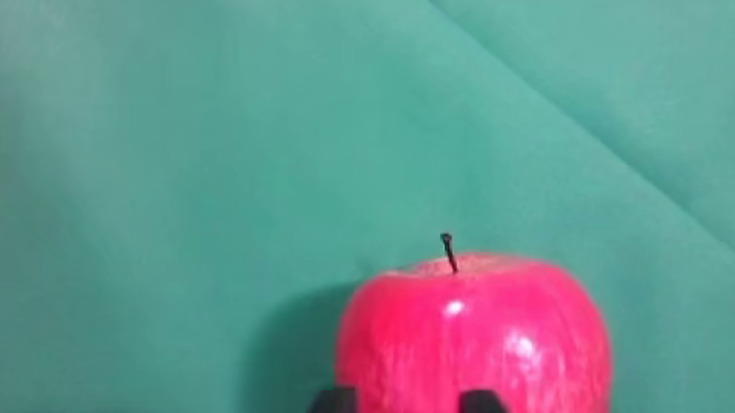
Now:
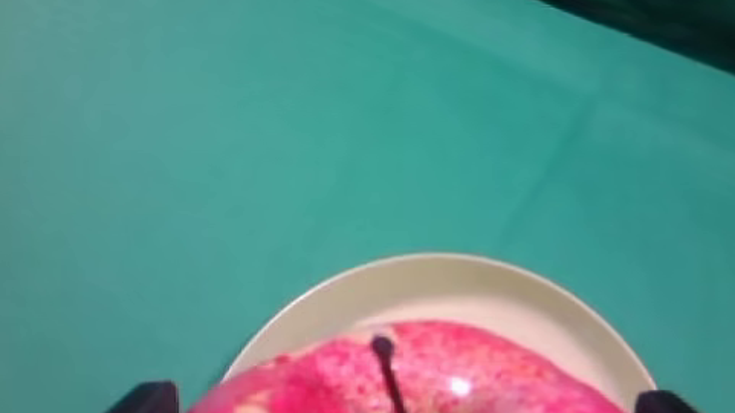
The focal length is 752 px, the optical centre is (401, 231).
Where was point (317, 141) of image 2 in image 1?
out of view
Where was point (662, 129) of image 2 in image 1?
out of view
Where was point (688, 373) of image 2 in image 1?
out of view
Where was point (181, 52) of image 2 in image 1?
out of view
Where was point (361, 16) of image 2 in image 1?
out of view
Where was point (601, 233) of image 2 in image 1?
out of view
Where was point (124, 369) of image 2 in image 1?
out of view
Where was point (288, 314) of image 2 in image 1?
out of view
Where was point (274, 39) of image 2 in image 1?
out of view
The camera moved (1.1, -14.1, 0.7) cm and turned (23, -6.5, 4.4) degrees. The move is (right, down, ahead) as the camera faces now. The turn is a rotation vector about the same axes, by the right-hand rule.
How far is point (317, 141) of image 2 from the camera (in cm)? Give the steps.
In image 1: out of view, so can't triangulate
Estimated depth ≈ 36.0 cm
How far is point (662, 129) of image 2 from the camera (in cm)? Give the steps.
In image 1: out of view, so can't triangulate
Estimated depth ≈ 34.6 cm
